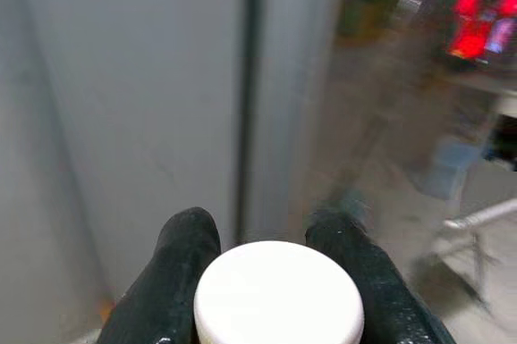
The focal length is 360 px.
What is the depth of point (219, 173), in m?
0.25
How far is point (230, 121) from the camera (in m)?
0.21
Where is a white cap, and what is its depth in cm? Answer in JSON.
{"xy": [278, 314], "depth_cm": 5.8}
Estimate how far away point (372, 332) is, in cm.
6.1
